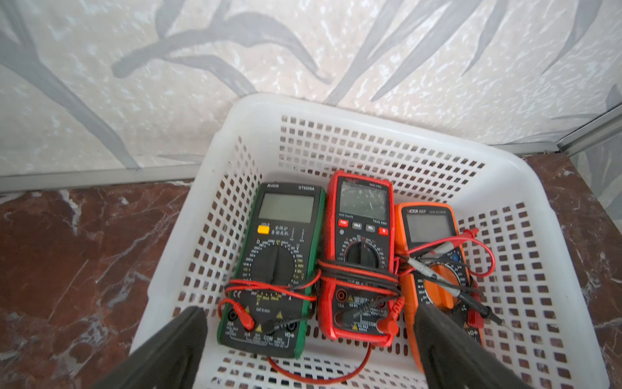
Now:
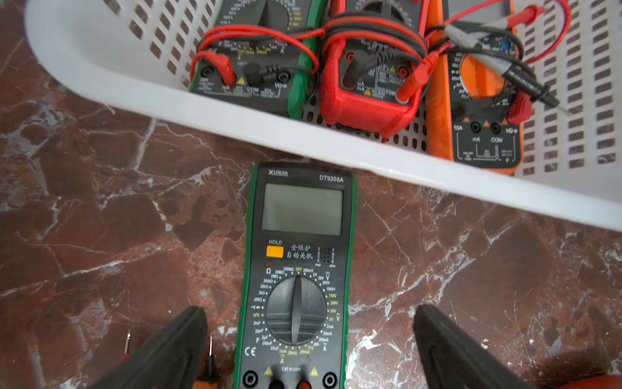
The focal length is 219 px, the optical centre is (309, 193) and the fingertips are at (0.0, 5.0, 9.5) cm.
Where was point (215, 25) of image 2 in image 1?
[239, 266]
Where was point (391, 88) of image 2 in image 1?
[372, 320]
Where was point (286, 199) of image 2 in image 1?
out of view
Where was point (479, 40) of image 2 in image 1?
[435, 266]
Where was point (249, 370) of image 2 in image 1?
out of view
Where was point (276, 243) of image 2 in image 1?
out of view
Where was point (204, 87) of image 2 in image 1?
[230, 331]
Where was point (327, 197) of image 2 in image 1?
out of view
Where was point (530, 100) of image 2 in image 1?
[481, 316]
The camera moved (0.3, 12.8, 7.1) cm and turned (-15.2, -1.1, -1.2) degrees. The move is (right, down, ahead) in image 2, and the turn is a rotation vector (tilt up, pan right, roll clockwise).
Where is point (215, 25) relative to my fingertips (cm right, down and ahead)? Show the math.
Same point in image 1: (239, 266)
Lens distortion: small, but non-square pixels can throw off triangulation
Estimated depth ≈ 16.7 cm
Right of the camera ≈ -7.2 cm
Down from the camera ≈ -12.1 cm
From the fingertips = (right, down, depth) - fingertips = (-7.2, -12.1, 16.7) - (0.0, 5.0, 9.5) = (-7.2, -17.1, 7.2) cm
Would the fingertips close on that exact spot? no
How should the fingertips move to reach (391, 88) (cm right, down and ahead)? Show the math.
Same point in image 1: (372, 320)
Lens distortion: small, but non-square pixels can throw off triangulation
Estimated depth ≈ 15.7 cm
Right of the camera ≈ 5.9 cm
Down from the camera ≈ -7.0 cm
From the fingertips = (right, down, depth) - fingertips = (5.9, -7.0, 15.7) - (0.0, 5.0, 9.5) = (5.9, -12.0, 6.2) cm
Would the fingertips close on that exact spot? no
